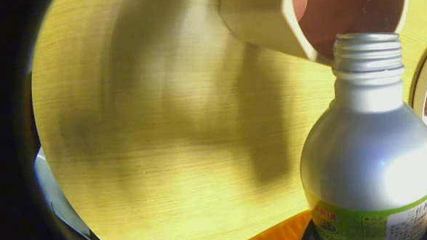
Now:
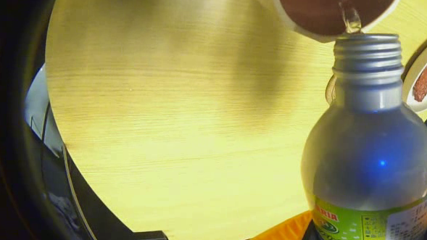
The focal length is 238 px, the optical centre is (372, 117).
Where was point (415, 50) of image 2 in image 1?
[414, 69]
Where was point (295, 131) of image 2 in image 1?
hidden
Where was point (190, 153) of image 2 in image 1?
[227, 223]
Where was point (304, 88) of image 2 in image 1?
hidden
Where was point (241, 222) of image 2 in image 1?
out of view
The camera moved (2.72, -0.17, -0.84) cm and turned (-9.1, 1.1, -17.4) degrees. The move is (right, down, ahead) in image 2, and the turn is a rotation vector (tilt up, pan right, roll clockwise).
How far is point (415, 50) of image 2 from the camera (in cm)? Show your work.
Same point in image 1: (414, 69)
Lens distortion: too large to triangulate
Depth ≈ 38.3 cm
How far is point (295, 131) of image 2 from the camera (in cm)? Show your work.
Same point in image 1: hidden, so can't triangulate
Depth ≈ 33.2 cm
